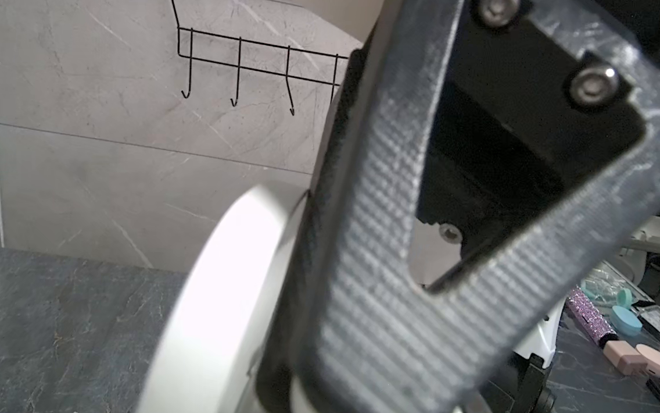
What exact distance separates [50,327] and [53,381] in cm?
9.3

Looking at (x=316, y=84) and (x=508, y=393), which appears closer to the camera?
(x=508, y=393)

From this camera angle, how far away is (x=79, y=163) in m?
0.685

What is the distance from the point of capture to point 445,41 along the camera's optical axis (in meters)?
0.059

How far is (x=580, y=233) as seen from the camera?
5.5 centimetres

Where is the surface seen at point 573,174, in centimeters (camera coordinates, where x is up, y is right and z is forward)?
(0.6, 4.7, 7.2)

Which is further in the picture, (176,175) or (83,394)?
(176,175)

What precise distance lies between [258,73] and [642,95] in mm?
609

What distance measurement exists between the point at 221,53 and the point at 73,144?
0.295 metres

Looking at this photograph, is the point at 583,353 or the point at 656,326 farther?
the point at 656,326

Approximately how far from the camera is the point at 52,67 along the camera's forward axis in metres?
0.623

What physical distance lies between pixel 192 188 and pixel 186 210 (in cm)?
4.3

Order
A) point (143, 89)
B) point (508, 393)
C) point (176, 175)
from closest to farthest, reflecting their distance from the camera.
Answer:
point (508, 393), point (143, 89), point (176, 175)

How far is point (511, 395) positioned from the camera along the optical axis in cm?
39.0

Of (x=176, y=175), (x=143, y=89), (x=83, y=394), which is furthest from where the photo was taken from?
(x=176, y=175)

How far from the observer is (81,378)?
49.1 centimetres

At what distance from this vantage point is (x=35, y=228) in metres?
0.731

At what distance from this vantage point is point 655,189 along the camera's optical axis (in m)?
0.059

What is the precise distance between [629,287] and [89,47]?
1.166 metres

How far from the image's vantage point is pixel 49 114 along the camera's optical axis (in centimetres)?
65.3

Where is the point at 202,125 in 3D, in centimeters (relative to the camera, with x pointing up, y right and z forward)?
(12.9, -21.1, 65.6)

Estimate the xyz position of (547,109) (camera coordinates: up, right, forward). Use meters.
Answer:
(0.017, 0.041, 0.069)

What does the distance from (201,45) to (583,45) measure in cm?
62.9
